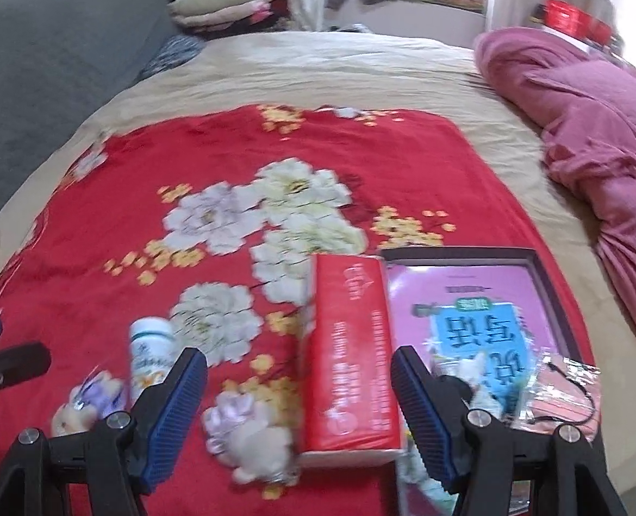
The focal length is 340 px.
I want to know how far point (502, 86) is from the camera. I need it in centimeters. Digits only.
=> 81.5
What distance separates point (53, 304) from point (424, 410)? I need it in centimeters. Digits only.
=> 47.6
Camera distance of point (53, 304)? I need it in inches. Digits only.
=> 13.8
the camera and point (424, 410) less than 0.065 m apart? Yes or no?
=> No.
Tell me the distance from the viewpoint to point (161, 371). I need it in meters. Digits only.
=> 0.274
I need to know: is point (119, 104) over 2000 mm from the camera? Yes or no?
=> No.
